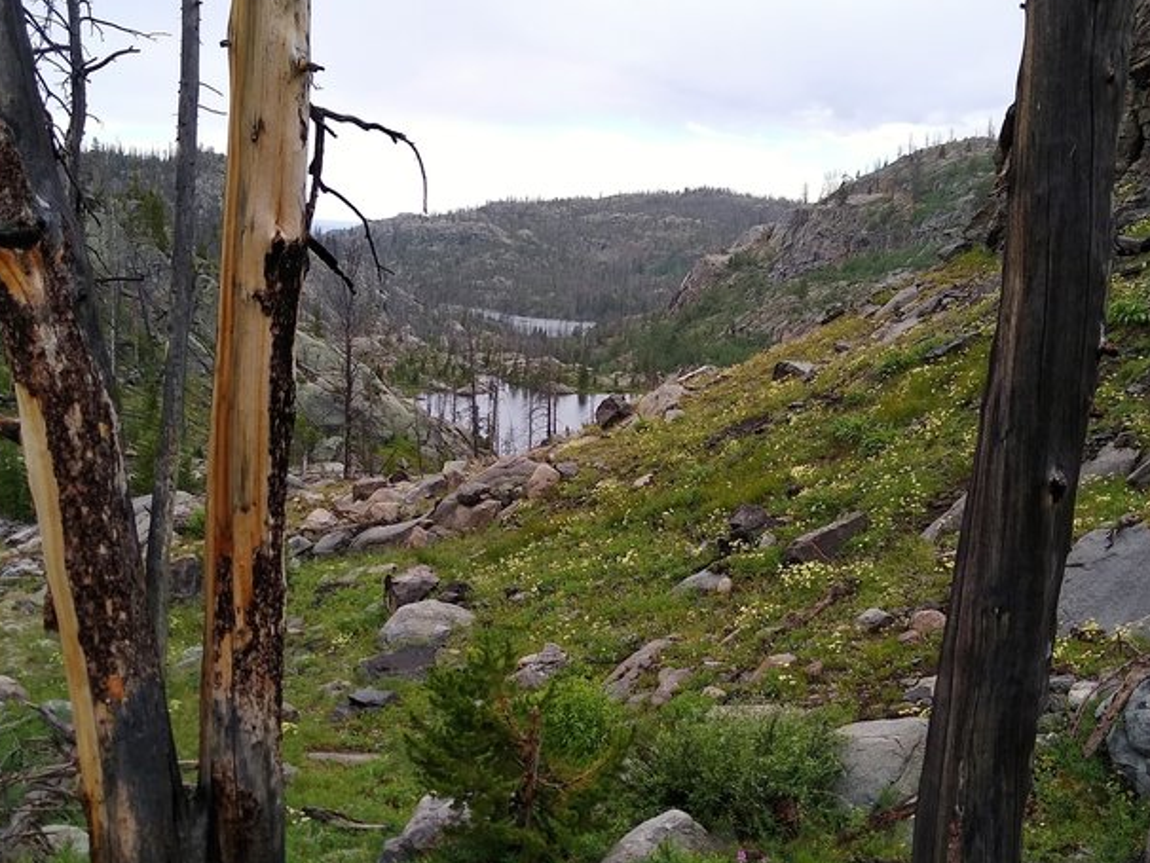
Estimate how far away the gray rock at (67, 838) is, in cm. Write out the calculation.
Opposite edges: (41, 835), (89, 842)
True size ≈ 27.8 cm
Apparent size = sqrt((89 - 41)^2 + (842 - 835)^2) = 49 px
Focal length ≈ 960 px
Distance from the camera = focal length * true size / apparent size = 960 * 27.8 / 49 = 544.7 cm
